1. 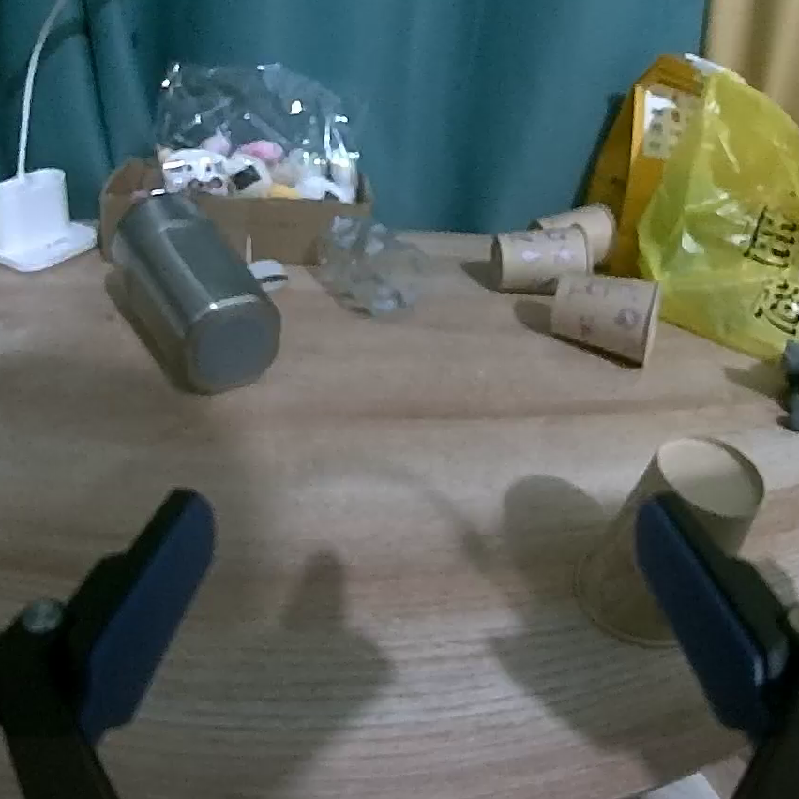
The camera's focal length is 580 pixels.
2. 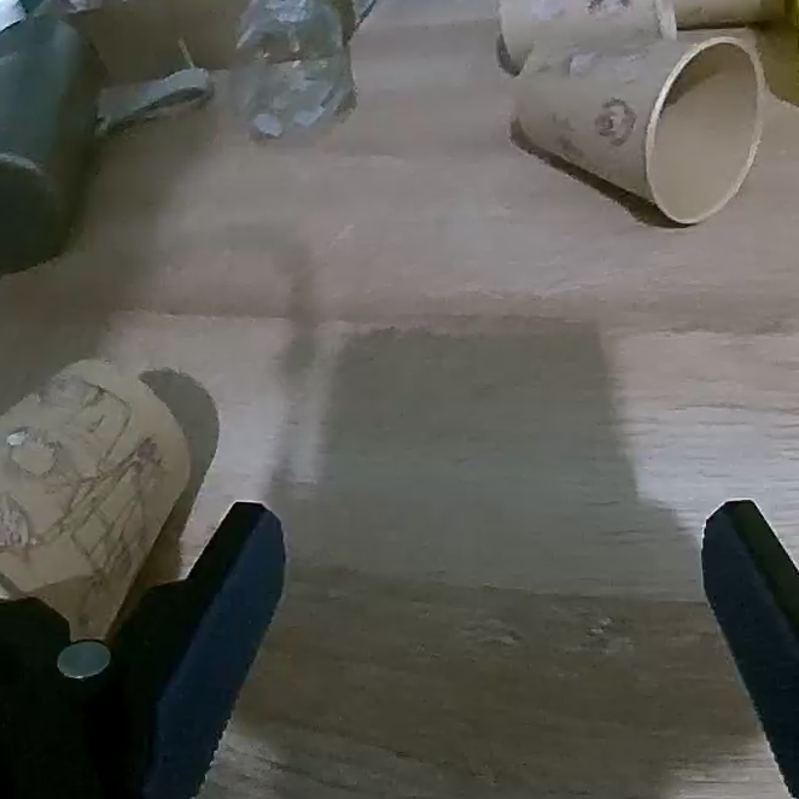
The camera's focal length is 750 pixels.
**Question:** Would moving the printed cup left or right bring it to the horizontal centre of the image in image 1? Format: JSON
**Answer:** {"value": "left"}

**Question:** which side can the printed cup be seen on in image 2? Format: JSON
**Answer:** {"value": "right"}

